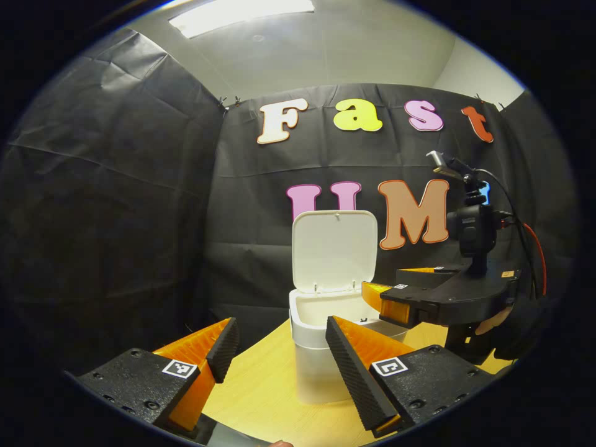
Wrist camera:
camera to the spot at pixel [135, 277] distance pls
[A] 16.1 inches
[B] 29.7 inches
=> A
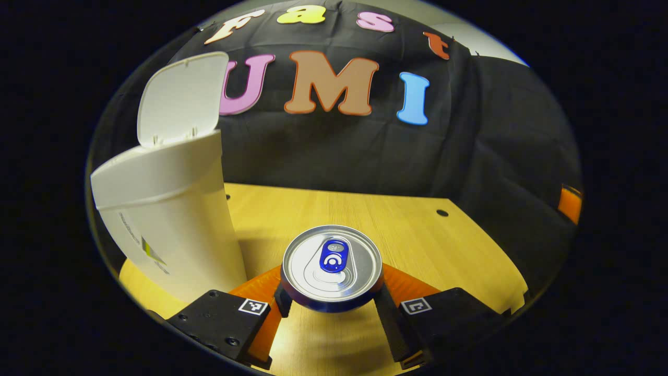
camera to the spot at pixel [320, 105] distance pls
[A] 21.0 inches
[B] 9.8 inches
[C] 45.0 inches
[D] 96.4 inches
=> A
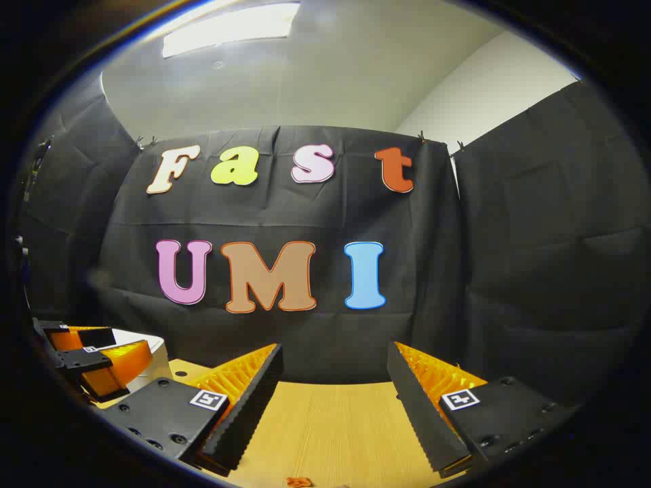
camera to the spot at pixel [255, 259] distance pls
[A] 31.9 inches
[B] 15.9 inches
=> A
